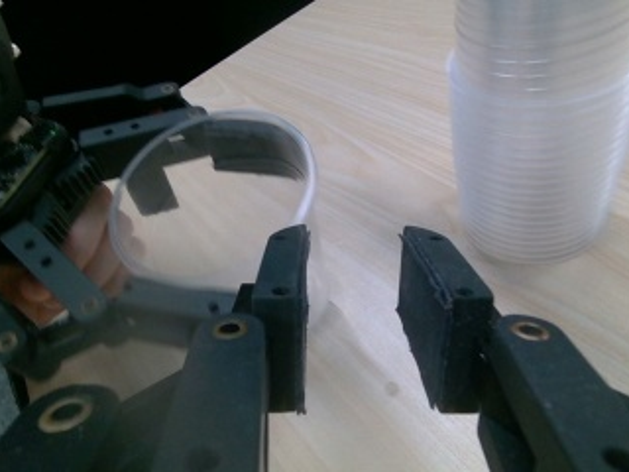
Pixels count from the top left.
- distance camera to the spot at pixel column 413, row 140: 0.29 m
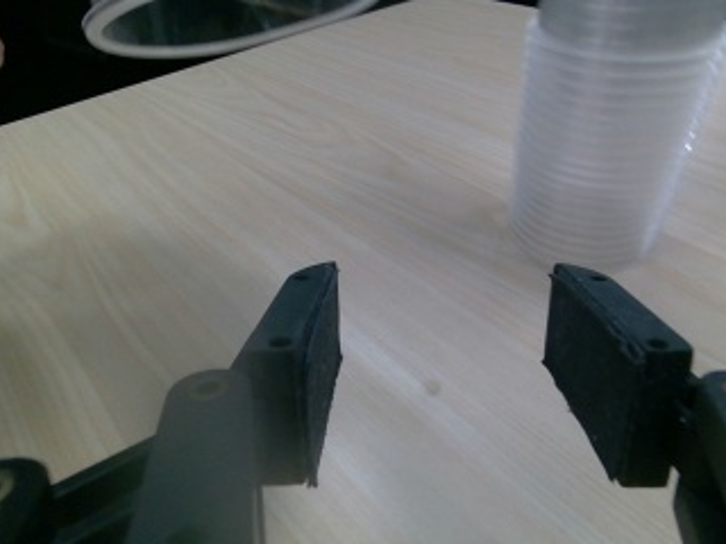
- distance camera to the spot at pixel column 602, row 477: 0.14 m
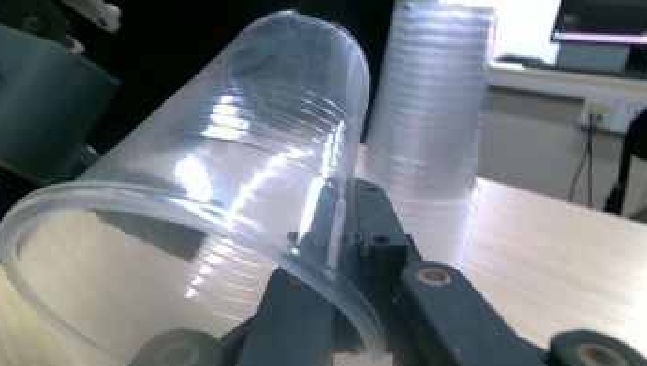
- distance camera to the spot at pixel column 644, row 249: 0.38 m
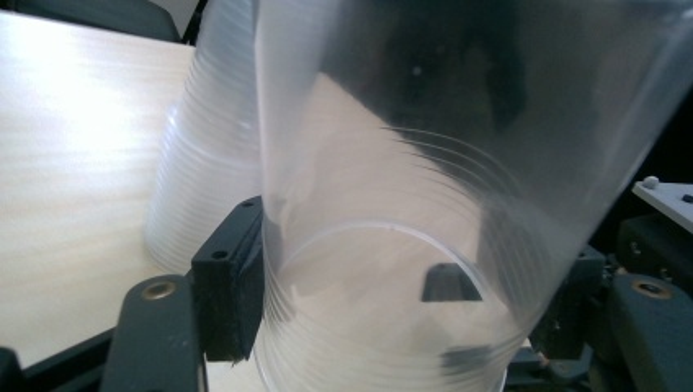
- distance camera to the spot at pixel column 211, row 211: 0.19 m
